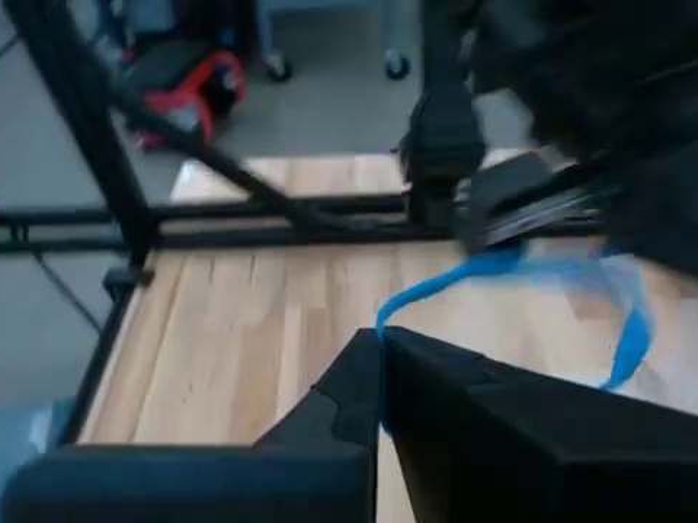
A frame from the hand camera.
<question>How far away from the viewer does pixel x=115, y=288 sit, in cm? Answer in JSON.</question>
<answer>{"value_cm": 55.2}</answer>
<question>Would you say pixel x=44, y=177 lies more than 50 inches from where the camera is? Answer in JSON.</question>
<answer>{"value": true}</answer>
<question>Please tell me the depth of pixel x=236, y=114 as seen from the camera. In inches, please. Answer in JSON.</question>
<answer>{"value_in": 84.0}</answer>
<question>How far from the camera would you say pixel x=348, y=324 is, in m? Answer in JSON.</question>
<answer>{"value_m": 0.508}</answer>
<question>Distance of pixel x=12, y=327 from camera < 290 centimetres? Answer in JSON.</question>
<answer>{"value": true}</answer>
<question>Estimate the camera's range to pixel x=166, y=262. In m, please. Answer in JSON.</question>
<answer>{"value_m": 0.581}</answer>
